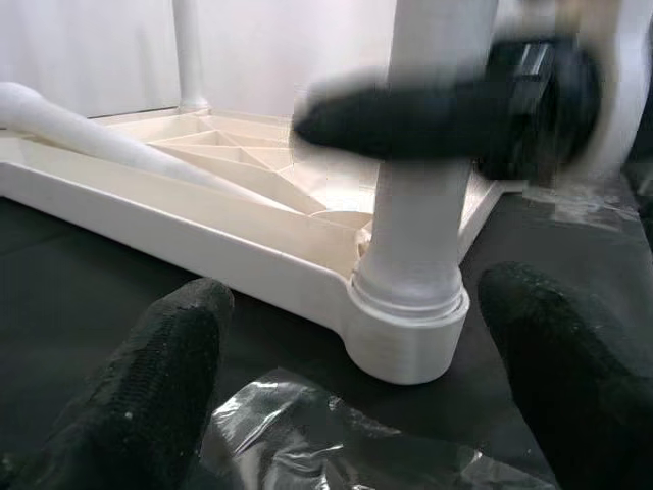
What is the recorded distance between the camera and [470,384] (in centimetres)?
18.6

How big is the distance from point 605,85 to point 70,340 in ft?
0.791

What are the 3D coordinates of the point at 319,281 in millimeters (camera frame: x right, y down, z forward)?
(-5, 17, 199)

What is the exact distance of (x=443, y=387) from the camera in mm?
183

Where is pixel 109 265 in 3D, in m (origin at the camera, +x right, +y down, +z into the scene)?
(-0.142, 0.013, 0.264)

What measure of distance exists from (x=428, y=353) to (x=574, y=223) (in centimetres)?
30.3

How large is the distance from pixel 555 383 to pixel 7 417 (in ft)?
0.621

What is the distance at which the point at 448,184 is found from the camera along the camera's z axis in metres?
0.151

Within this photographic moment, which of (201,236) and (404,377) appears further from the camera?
(201,236)

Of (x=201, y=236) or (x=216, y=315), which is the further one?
(x=201, y=236)

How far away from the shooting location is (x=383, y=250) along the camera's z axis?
175mm

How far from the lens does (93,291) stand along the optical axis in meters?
0.238

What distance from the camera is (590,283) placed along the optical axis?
29.1cm

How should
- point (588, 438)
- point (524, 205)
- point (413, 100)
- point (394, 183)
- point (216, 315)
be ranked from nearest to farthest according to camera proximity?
point (588, 438), point (216, 315), point (413, 100), point (394, 183), point (524, 205)

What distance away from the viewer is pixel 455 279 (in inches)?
6.97

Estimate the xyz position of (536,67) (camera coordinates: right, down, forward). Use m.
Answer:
(0.062, -0.054, 0.124)

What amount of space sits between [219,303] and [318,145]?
0.220 ft

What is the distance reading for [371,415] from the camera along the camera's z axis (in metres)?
0.168

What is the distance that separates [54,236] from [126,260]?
0.073 m

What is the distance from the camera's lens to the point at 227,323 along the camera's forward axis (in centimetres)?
9.7

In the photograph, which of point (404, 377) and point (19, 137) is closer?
point (404, 377)

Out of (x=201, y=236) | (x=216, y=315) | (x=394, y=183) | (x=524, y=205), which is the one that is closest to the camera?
(x=216, y=315)

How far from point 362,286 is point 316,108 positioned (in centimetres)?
8.2
